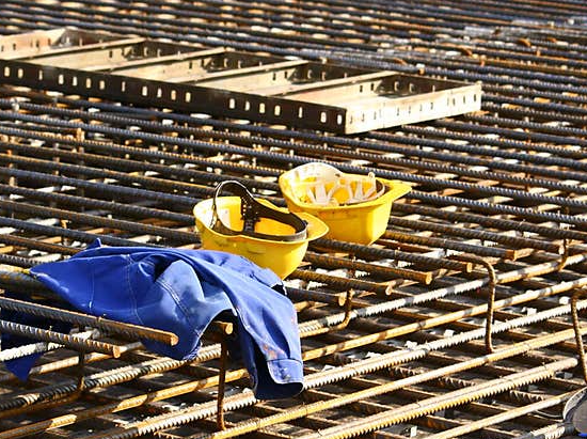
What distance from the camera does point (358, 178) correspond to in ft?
36.9

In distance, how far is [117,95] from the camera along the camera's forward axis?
1489 cm

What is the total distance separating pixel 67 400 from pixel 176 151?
523 cm

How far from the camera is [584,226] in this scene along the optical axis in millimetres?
11727

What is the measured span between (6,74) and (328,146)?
321cm

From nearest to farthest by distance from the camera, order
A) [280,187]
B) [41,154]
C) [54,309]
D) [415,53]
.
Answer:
1. [54,309]
2. [280,187]
3. [41,154]
4. [415,53]

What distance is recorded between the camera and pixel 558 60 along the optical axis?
56.8ft

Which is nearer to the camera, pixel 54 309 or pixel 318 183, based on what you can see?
pixel 54 309

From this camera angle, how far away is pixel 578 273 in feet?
36.7

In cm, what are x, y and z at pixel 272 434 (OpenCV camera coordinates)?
(-10, 101, 866)

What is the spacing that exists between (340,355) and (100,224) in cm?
244

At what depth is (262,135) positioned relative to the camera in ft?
46.3

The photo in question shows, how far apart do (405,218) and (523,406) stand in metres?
2.95

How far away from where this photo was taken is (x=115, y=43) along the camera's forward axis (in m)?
16.1

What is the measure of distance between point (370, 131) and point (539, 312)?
4.05 meters

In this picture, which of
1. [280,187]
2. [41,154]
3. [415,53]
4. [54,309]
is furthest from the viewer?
[415,53]

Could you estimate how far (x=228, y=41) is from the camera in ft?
58.0

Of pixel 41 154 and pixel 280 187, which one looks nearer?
pixel 280 187

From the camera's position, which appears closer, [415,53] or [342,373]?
[342,373]

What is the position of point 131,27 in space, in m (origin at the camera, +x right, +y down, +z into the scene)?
(-1.60, -1.91, 18.29)

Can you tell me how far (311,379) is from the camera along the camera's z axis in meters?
9.19

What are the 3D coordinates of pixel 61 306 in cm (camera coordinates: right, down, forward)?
(-111, 41, 881)

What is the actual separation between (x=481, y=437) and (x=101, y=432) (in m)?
1.83
